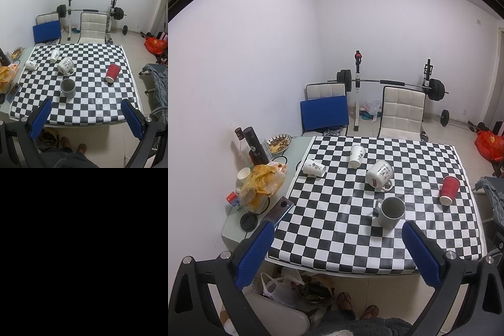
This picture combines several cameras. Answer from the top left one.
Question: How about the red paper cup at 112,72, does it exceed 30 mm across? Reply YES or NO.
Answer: YES

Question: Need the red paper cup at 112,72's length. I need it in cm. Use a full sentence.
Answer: The length of the red paper cup at 112,72 is about 13.5 cm.

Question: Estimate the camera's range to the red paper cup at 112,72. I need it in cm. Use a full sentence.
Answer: The distance from the camera to the red paper cup at 112,72 is 61.3 cm.

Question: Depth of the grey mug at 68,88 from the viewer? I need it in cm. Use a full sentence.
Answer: Relative to the camera, the grey mug at 68,88 sits at a depth of 55.7 cm.

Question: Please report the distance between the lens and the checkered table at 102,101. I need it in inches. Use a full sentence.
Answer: The checkered table at 102,101 appears at a camera distance of 22.2 in.

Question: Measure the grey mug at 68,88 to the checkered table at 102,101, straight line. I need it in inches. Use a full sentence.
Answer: The distance of the grey mug at 68,88 from the checkered table at 102,101 is about 8.7 in.

